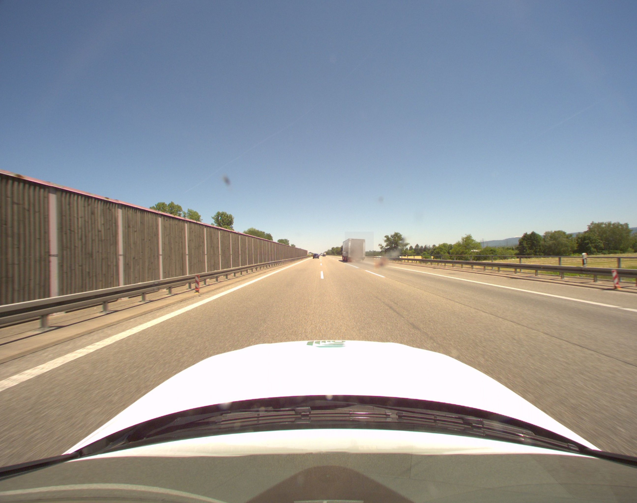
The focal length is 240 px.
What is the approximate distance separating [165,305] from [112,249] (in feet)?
9.27

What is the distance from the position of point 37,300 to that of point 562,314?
1113 cm

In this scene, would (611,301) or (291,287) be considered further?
(291,287)

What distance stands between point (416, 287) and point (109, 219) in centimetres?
1132

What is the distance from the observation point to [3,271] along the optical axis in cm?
510

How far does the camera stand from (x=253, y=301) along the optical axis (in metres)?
7.63

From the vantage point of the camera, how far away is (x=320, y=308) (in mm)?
6590

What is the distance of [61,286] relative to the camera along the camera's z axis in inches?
244

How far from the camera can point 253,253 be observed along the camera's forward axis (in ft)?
79.5

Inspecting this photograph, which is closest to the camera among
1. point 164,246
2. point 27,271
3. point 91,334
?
point 91,334

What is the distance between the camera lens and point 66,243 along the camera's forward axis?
6.37 metres

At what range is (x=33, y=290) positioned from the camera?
18.3ft

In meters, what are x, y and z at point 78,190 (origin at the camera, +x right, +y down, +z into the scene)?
(-6.90, -1.65, 6.73)

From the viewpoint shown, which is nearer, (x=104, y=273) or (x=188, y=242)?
(x=104, y=273)

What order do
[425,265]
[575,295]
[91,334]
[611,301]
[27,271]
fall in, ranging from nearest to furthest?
[91,334] < [27,271] < [611,301] < [575,295] < [425,265]

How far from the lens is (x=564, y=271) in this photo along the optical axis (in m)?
11.0

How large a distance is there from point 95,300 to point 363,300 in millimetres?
6851

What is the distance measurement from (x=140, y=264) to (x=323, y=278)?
8.69 meters

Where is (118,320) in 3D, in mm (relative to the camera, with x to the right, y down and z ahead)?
(-4694, 1594, 5467)

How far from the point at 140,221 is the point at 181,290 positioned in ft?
9.99

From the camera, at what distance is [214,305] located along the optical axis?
7.08 meters

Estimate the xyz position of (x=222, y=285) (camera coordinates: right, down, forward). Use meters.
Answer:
(-4.83, 1.65, 11.42)
